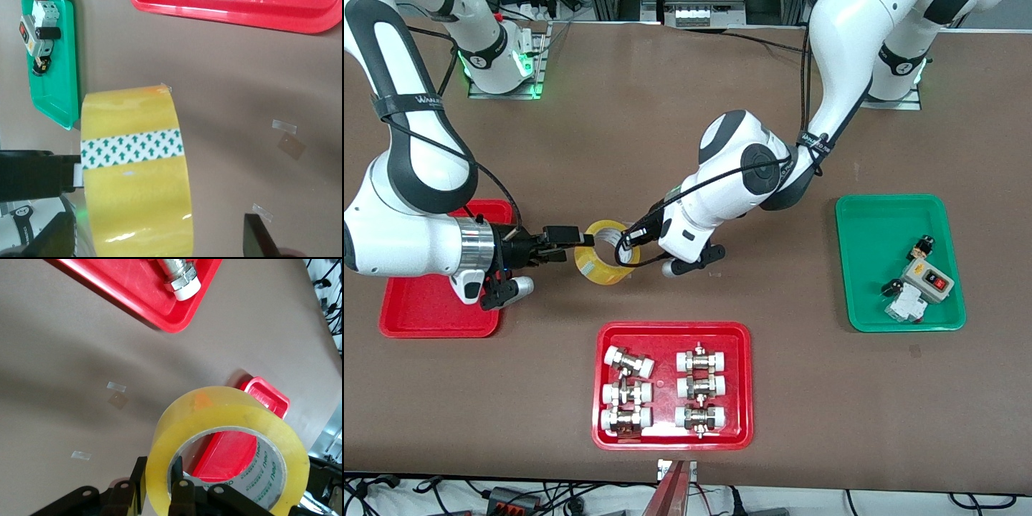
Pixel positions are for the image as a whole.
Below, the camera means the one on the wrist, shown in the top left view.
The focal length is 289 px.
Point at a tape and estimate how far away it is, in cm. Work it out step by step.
Location: (139, 181)
Edge pixels: (84, 184), (187, 172)
Span in pixels = sqrt((187 - 84)^2 + (184 - 172)^2) = 104 px
Physical span ≈ 6.6 cm
Depth = focal length * physical span / span in pixels = 289 * 6.6 / 104 = 18.3 cm
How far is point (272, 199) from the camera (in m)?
0.384
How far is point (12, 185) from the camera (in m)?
0.213
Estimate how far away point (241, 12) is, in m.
0.336
